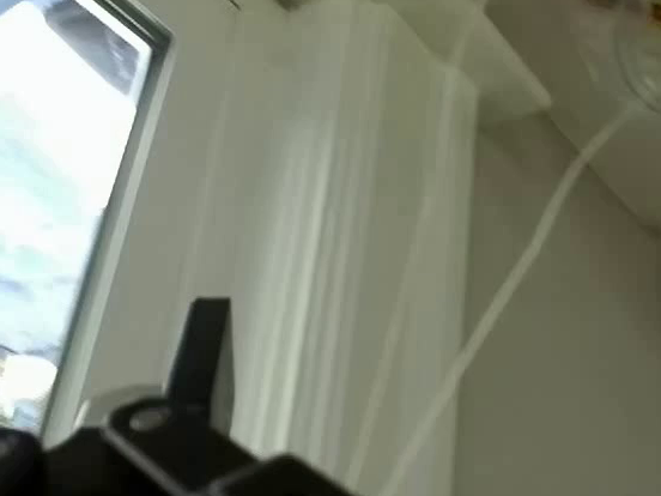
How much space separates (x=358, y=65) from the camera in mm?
424

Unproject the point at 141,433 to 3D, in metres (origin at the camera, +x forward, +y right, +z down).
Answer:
(0.113, -0.024, 0.024)

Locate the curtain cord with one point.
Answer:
(533, 247)

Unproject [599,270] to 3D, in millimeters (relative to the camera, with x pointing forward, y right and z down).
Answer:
(651, 197, 16)

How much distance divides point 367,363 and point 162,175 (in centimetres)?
11.9

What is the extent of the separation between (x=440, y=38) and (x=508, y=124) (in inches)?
4.98

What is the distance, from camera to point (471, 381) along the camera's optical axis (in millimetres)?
472

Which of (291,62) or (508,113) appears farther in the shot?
(508,113)

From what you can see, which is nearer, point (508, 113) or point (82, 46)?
point (82, 46)

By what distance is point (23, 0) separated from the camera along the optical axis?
0.376m

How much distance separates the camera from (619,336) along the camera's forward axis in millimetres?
654

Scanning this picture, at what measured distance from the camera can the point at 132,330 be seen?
34.5 cm

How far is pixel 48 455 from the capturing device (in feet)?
0.372

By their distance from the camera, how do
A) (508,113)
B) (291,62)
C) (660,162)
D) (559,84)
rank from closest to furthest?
(291,62)
(508,113)
(559,84)
(660,162)

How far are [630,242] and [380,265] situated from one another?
1.248ft

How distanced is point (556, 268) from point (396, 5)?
23.3cm

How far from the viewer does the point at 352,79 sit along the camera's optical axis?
1.374ft

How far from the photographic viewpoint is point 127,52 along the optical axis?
400mm
